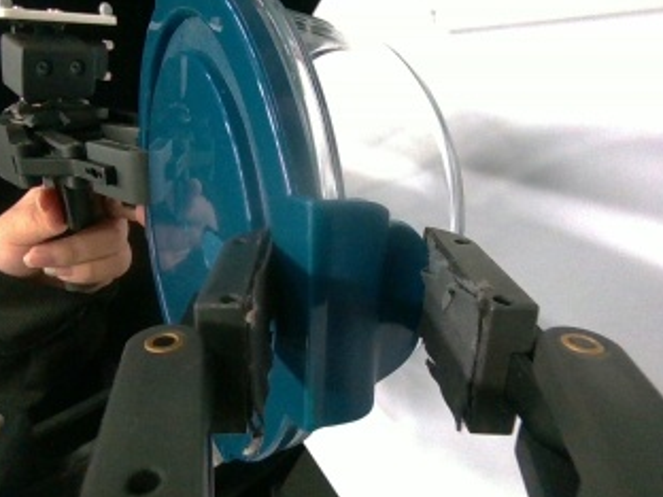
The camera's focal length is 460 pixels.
**Question:** Check the photo: how much farther is point (x=230, y=268) than point (x=591, y=464)? No need to be exact. Reply in plain English.
**Answer:** by 3 centimetres

**Question:** Who is nearer to the camera, point (x=13, y=338) or point (x=43, y=145)? Reply in plain English.
**Answer:** The closer one is point (x=43, y=145).

**Question:** What distance is point (x=137, y=360) from the camera at? No need to be exact. Reply in plain English.
**Answer:** 6 centimetres.

**Question:** I need to know: is point (x=88, y=213) over 40 centimetres from the camera? Write 1 for yes and 0 for no.
**Answer:** 0

